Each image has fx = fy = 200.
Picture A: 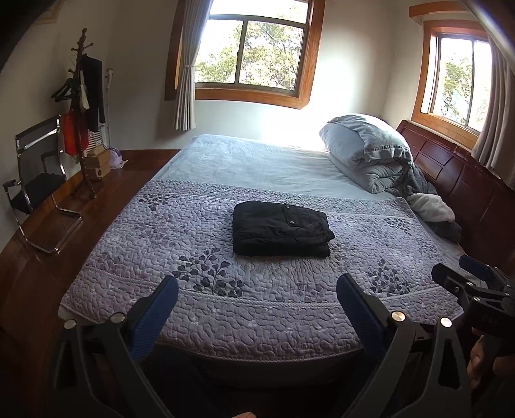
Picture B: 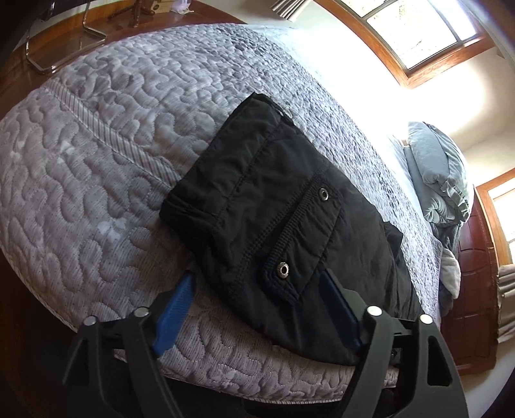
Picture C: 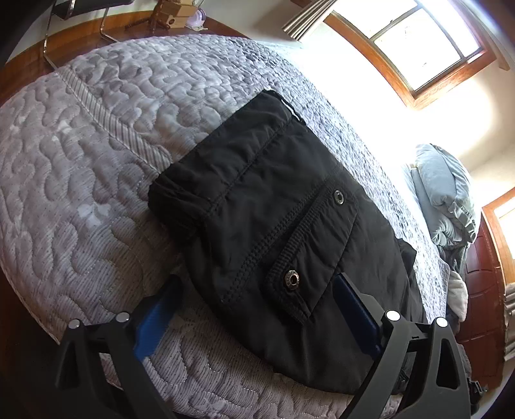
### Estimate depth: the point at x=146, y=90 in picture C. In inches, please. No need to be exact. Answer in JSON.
{"result_in": 6}

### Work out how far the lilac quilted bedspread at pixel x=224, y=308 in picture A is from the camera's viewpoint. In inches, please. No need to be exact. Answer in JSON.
{"result_in": 17}

